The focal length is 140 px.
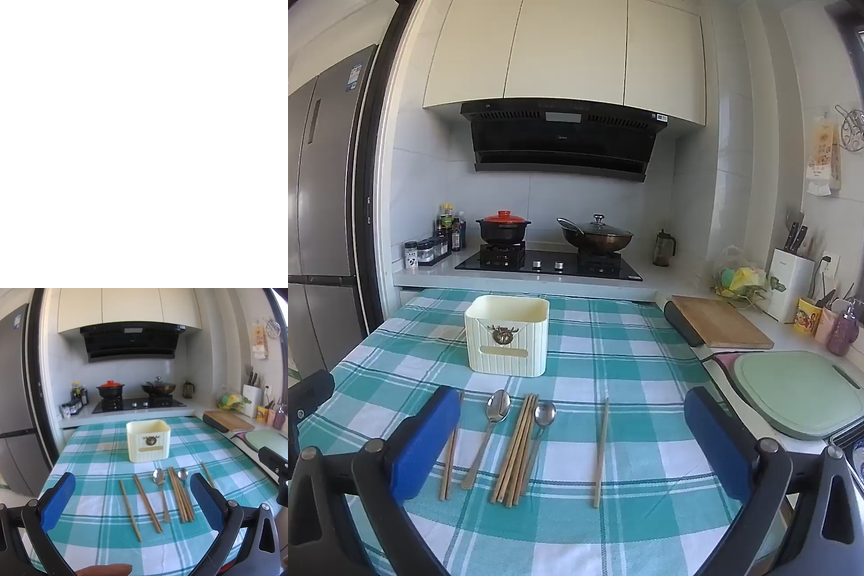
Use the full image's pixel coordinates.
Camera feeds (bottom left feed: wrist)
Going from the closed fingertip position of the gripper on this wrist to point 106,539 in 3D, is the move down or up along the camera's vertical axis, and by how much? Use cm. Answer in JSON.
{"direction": "down", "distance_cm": 21.5}

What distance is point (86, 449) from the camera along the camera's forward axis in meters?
0.617

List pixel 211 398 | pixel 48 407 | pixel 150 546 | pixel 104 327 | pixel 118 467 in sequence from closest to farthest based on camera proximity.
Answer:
pixel 150 546, pixel 118 467, pixel 48 407, pixel 104 327, pixel 211 398

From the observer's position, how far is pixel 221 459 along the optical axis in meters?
0.516

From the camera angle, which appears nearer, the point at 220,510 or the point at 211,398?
the point at 220,510

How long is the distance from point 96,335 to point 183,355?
0.948 metres

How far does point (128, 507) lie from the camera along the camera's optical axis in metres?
0.335

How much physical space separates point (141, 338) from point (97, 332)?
0.401 m

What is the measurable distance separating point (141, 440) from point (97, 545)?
0.365 metres

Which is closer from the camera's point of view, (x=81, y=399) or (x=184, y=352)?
(x=81, y=399)

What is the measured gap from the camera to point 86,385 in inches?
50.85

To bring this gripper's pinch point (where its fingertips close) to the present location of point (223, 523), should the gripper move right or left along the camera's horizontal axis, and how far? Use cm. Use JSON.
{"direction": "right", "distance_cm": 6.0}

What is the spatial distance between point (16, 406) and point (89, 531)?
3.271 feet

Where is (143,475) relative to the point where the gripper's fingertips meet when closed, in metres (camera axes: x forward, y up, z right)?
(0.333, -0.114, 0.012)

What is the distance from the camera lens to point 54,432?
799mm

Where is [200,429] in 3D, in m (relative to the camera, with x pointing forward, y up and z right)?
(0.795, 0.017, 0.347)

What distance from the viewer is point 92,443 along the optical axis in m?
0.677

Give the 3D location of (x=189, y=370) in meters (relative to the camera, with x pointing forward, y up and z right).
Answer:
(1.363, 0.682, 0.514)

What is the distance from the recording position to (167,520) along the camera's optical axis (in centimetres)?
29.0

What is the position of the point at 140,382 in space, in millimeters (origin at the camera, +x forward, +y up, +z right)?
(1396, 531, -30)

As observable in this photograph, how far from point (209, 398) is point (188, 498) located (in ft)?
3.293

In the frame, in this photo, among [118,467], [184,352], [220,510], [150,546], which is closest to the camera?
[220,510]

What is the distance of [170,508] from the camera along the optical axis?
0.329 meters

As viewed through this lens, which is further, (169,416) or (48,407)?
(169,416)

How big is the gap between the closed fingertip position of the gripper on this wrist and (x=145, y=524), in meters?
0.248

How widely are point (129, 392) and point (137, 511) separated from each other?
1.276 m

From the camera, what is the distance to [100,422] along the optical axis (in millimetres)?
903
